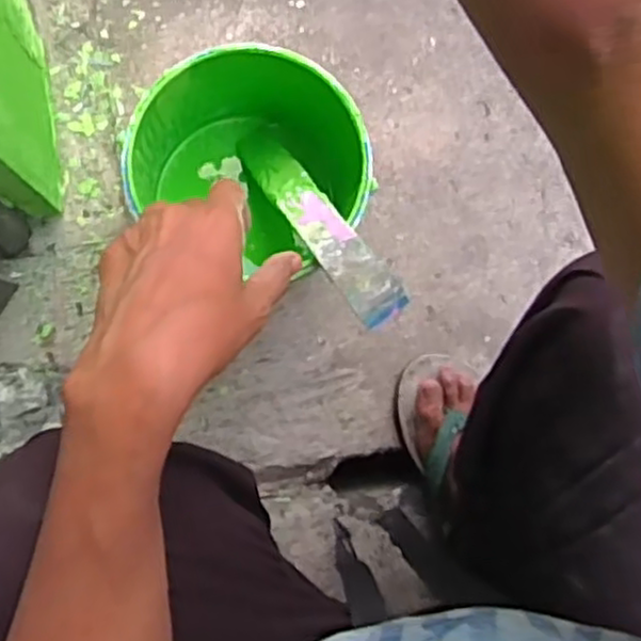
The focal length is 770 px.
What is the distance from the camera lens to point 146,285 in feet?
1.047

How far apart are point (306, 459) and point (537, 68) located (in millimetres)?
562

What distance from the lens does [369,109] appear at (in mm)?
758

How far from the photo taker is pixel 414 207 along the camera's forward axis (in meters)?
0.759

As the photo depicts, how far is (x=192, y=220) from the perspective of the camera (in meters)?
0.345

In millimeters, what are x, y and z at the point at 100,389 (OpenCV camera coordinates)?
(-87, 25, 299)

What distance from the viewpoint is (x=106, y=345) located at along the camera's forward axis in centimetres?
30.4

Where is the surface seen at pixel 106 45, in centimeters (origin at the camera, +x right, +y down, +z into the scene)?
(-21.7, -27.7, 72.5)

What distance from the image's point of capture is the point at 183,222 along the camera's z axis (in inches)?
13.55

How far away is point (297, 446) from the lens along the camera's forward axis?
29.45 inches

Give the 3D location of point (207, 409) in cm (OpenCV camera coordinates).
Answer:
(-11.1, 7.8, 73.4)

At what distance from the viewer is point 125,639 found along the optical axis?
33.4cm

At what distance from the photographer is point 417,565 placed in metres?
0.573
